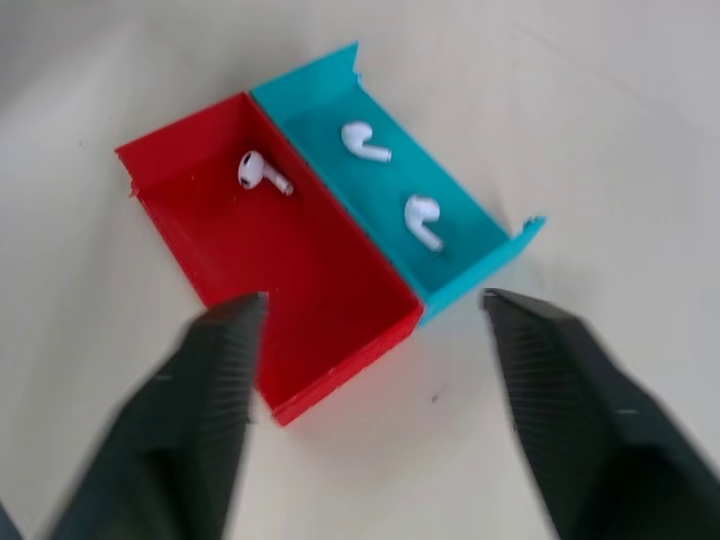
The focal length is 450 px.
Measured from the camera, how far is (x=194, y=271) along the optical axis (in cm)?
24.9

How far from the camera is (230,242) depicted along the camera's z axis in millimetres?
259

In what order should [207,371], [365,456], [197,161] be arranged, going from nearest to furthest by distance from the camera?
1. [207,371]
2. [365,456]
3. [197,161]

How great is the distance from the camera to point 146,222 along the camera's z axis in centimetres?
27.2

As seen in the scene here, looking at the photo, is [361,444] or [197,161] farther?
[197,161]

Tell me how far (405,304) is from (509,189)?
0.412 ft

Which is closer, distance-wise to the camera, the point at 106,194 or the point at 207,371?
the point at 207,371

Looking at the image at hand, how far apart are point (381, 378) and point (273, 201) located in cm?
12.5

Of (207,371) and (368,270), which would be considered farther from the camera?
(368,270)

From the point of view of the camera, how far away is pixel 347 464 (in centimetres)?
20.8

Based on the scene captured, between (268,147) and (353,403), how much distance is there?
15.8 centimetres

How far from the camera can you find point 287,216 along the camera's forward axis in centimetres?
27.0

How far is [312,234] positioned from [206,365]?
7.83 inches

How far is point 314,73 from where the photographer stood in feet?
0.929

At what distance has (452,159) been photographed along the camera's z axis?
305 millimetres

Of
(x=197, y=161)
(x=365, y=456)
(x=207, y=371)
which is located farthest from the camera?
(x=197, y=161)

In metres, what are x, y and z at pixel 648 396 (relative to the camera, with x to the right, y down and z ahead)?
(0.043, 0.019, 0.064)

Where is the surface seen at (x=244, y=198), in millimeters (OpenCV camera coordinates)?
(-65, -43, 273)

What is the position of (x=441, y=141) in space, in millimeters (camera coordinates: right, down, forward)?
(64, -89, 312)

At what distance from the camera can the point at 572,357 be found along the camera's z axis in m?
0.069

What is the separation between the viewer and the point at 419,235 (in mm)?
263

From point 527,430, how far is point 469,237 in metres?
0.196

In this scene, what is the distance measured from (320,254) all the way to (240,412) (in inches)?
7.23
